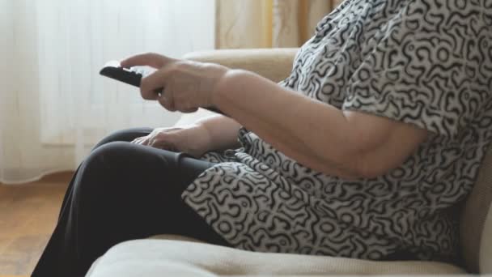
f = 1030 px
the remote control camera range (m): 1.52
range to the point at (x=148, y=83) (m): 1.48
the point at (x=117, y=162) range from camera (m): 1.46
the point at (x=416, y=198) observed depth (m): 1.44
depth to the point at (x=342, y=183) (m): 1.45
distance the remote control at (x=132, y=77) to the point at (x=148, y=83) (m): 0.05
